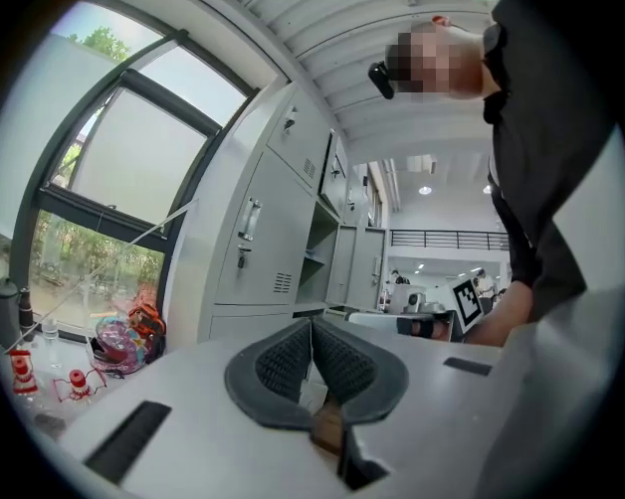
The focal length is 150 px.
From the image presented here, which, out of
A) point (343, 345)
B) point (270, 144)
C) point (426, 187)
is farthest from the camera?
point (426, 187)

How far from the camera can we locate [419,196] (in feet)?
17.871

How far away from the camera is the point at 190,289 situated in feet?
1.091

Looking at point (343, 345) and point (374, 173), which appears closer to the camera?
point (343, 345)

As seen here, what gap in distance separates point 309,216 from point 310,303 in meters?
0.368

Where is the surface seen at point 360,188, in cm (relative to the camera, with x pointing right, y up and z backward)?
(38.5, 48.8, -111.4)

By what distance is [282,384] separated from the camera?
6.9 cm

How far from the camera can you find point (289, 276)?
502 millimetres

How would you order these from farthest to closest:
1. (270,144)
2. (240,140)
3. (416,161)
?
(416,161), (240,140), (270,144)

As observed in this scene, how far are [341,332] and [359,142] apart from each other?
2309 millimetres

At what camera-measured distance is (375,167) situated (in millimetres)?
4313

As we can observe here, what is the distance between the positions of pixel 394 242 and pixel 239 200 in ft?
23.001

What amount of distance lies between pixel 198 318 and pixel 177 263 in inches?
16.57

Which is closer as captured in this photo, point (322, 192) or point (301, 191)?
point (301, 191)

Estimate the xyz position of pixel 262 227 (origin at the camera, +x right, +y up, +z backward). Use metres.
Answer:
(-0.140, 0.062, -0.401)

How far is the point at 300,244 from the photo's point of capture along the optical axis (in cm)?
54.4

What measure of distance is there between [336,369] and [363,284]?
69.6cm

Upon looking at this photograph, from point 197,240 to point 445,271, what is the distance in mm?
7745

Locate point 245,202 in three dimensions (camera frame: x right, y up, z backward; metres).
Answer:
(-0.170, 0.120, -0.351)

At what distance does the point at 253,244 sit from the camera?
38.1 centimetres

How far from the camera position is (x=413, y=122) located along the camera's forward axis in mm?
1280

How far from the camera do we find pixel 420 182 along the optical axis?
466.7cm

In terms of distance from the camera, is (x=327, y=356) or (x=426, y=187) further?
(x=426, y=187)
